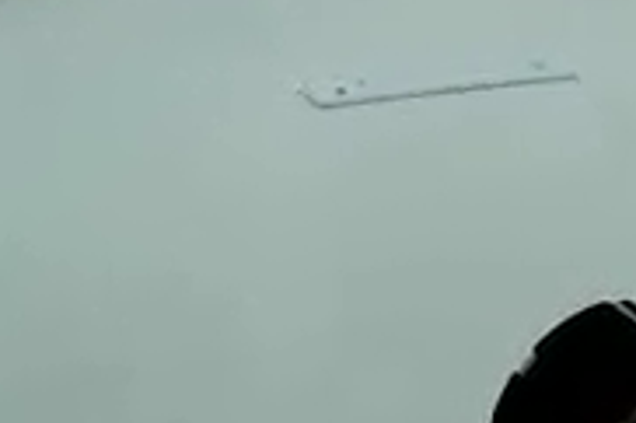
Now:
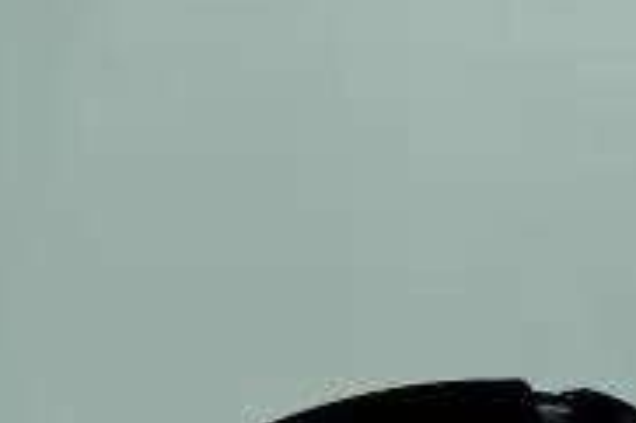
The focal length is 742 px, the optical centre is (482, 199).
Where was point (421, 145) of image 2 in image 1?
[430, 247]
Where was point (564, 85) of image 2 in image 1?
[482, 186]
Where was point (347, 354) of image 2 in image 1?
[473, 361]
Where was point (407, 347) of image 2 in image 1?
[498, 348]
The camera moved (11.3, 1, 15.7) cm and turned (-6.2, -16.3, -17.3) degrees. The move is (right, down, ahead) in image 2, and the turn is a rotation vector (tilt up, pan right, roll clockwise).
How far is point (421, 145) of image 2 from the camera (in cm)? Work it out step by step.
Match in image 1: (430, 247)
Lens distortion: small
With the camera's turn undone = (430, 247) rotated by (6.2, 16.3, 17.3) degrees = (641, 182)
Parallax in x = 641 - 421 = 220 px
Pixels from centre = 641 - 482 = 159 px
Depth = (focal length * move right - pixels from centre * move ahead) / parallax = (742 * 11.3 - 159 * 15.7) / 220 = (8384.6 - 2496.3) / 220 = 5888.3 / 220 = 26.8 cm
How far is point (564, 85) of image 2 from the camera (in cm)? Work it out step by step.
Match in image 1: (482, 186)
Lens distortion: small
With the camera's turn undone = (482, 186) rotated by (6.2, 16.3, 17.3) degrees = (713, 137)
Parallax in x = 713 - 564 = 149 px
Pixels from centre = 713 - 482 = 231 px
Depth = (focal length * move right - pixels from centre * move ahead) / parallax = (742 * 11.3 - 231 * 15.7) / 149 = (8384.6 - 3626.7) / 149 = 4757.9 / 149 = 31.9 cm
